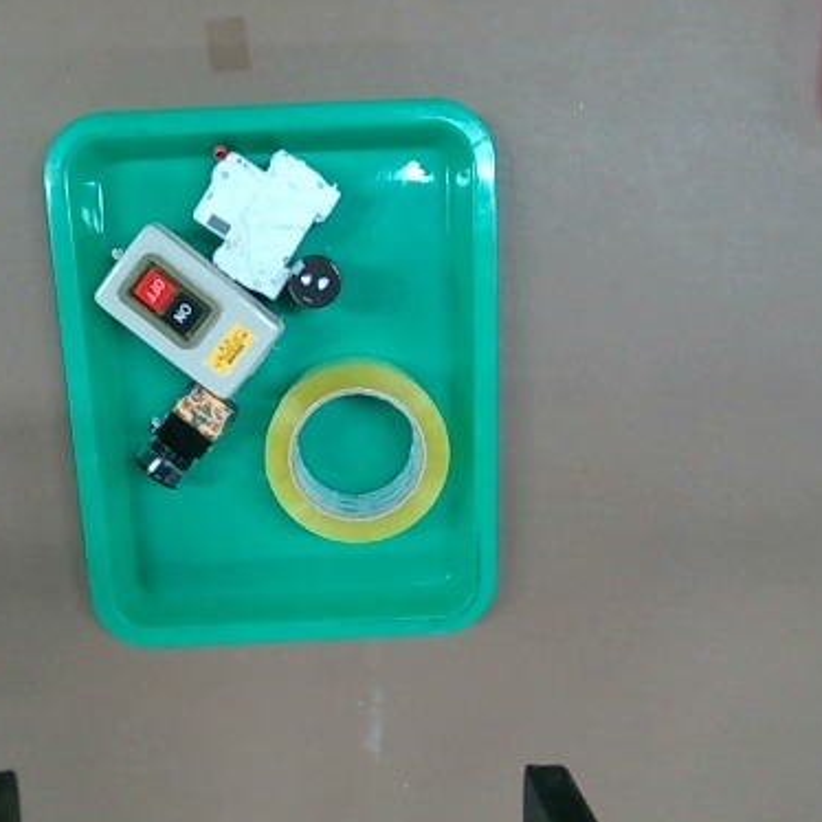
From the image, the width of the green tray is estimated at 0.26 m.
